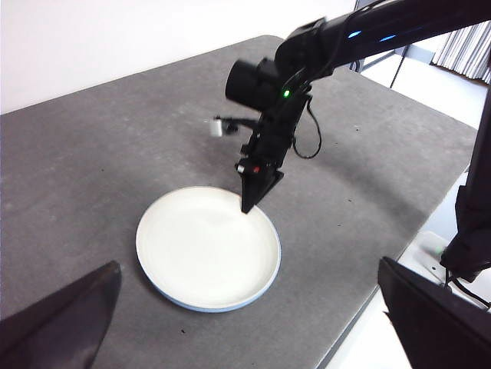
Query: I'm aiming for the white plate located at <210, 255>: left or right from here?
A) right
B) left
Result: B
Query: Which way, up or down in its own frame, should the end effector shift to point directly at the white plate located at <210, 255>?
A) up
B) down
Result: B
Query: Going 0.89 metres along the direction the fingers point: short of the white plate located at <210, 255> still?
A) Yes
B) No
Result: B
